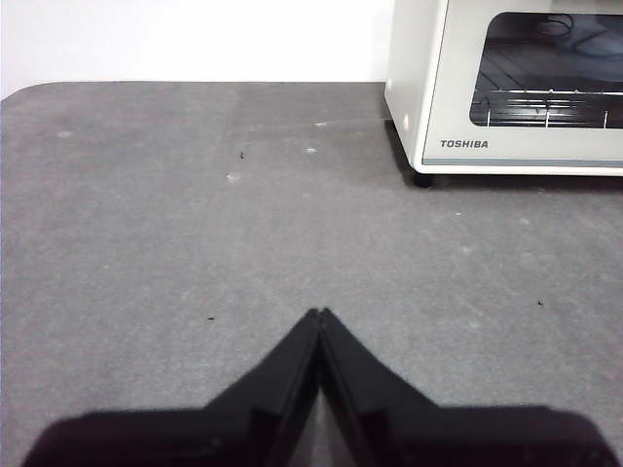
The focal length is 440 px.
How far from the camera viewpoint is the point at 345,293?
11.77 inches

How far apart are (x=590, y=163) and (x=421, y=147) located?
0.493 ft

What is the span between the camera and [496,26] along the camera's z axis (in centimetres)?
32.8

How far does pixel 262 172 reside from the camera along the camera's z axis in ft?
1.452

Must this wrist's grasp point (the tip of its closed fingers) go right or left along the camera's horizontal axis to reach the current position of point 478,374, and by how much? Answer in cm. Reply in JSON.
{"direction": "right", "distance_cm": 8.8}

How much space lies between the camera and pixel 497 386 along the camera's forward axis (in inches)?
9.48

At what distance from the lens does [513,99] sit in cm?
36.1

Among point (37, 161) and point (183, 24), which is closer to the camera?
point (37, 161)

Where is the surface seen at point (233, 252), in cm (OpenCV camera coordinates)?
(-6.5, 1.4, 33.3)

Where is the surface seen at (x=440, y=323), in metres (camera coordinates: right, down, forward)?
(0.077, 0.056, 0.279)

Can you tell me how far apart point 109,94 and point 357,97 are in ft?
1.151

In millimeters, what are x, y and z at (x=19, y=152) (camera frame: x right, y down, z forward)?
(-316, -87, 470)

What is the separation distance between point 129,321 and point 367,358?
21.8 centimetres

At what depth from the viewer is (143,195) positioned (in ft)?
1.314

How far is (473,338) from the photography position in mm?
269

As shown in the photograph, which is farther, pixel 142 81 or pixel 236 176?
pixel 142 81

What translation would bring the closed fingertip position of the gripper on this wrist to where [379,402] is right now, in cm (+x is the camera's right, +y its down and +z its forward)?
(1.0, 0.0, -4.4)

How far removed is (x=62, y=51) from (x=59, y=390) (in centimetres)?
59.7

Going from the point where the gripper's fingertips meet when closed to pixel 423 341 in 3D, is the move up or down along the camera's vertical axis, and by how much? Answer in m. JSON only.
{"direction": "down", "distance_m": 0.035}

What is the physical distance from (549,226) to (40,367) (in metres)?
0.378

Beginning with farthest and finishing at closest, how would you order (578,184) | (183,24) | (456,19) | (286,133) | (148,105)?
1. (183,24)
2. (148,105)
3. (286,133)
4. (578,184)
5. (456,19)

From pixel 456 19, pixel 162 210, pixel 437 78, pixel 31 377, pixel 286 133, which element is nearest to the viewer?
pixel 31 377

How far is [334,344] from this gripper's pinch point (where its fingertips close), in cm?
2.0

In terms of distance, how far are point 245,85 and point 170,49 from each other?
119mm

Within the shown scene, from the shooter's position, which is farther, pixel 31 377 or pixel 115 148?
pixel 115 148

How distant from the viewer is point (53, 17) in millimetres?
625

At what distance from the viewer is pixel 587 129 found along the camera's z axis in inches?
14.74
